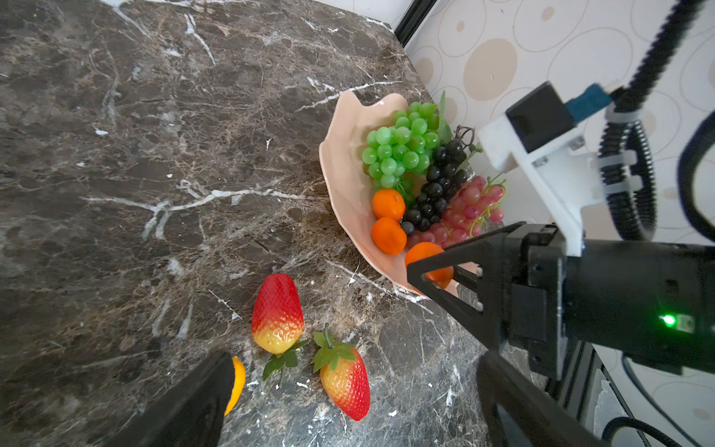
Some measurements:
(1) Do you know how wide the red-and-yellow strawberry near (339, 362) is?
Solution: 3.7 centimeters.
(2) Identify whichever of the fruit bowl and the red strawberry near (276, 322) lies farther from the camera.
Solution: The fruit bowl.
(3) Given the red-and-yellow strawberry near (339, 362) and the orange near (388, 233), return the one closer to the camera.
Solution: The red-and-yellow strawberry.
(4) How far should the jaws open to grab the red strawberry near (276, 322)?
Solution: 3.8 centimeters.
